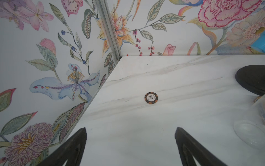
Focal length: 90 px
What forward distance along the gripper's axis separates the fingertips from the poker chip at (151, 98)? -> 0.168 m.
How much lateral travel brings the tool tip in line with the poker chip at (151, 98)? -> 0.061 m right.
